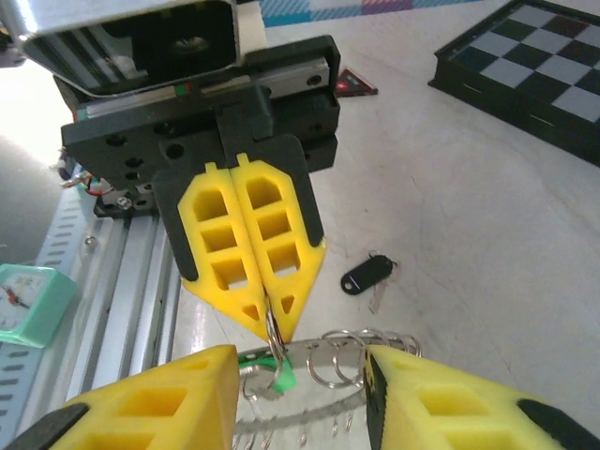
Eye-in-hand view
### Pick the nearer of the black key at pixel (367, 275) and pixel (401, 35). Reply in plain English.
Closer: the black key at pixel (367, 275)

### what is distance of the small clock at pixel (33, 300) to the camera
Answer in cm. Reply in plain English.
The small clock at pixel (33, 300) sits about 30.0 centimetres away.

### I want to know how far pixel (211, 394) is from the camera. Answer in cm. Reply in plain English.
Roughly 6.9 centimetres.

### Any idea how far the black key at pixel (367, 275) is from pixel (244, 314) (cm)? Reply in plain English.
Close to 20.7 centimetres.

